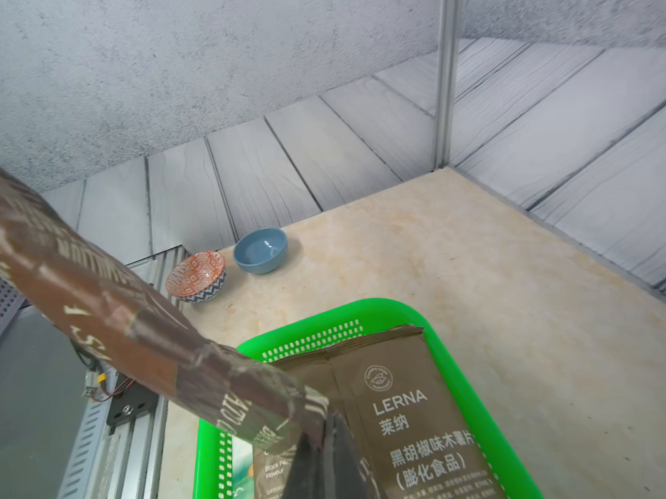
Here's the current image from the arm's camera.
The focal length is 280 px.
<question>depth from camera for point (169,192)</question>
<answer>Approximately 61.5 cm</answer>
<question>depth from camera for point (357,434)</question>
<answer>Approximately 22.9 cm</answer>
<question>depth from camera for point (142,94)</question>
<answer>Approximately 51.3 cm</answer>
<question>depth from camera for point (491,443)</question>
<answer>Approximately 22.8 cm</answer>
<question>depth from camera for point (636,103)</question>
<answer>Approximately 39.2 cm</answer>
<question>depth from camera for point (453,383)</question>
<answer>Approximately 26.4 cm</answer>
